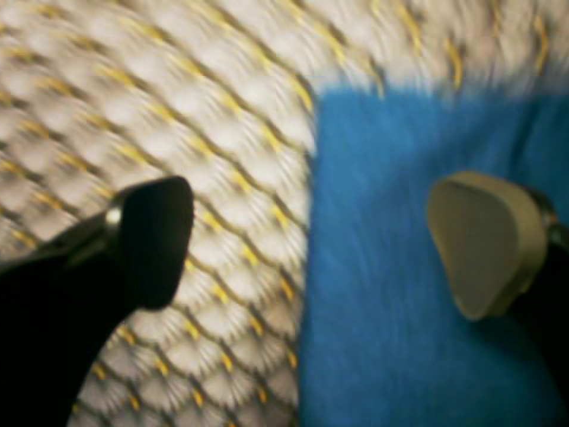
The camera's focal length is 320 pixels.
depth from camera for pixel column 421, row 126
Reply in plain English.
Its depth is about 5.9 inches.
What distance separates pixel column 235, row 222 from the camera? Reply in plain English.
Estimated at 7.0 inches.
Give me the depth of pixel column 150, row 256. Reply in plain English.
It's 3.2 inches away.
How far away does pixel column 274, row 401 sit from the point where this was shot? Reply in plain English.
Its depth is about 7.1 inches.
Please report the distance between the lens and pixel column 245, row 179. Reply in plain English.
Looks like 6.9 inches.
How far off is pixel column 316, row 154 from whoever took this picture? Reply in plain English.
Roughly 6.4 inches.
